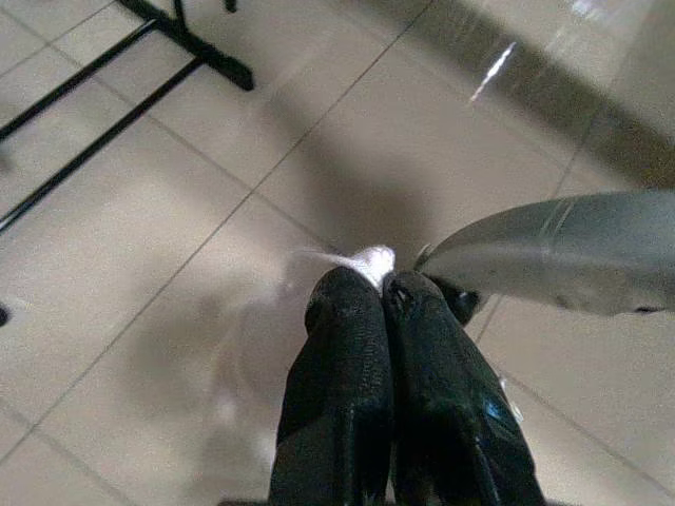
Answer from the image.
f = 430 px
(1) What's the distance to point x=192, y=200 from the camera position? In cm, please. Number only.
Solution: 85.9
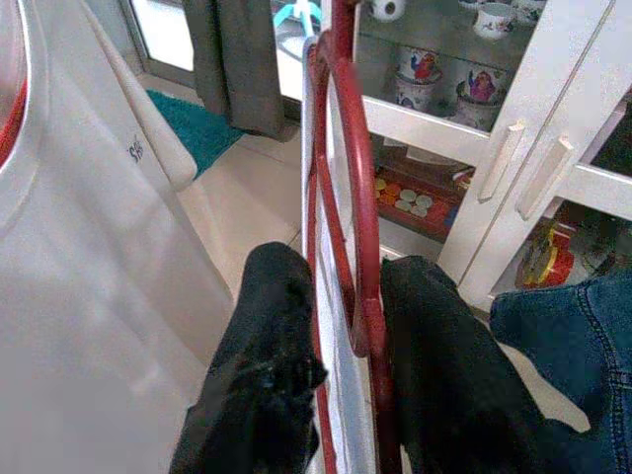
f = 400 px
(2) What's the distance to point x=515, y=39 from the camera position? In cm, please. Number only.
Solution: 56.3
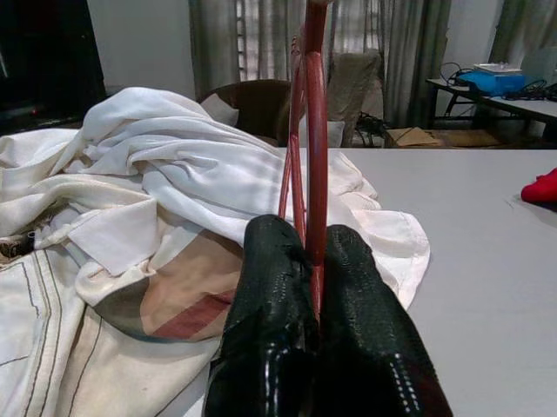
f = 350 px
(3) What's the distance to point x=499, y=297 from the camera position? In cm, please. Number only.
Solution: 29.5
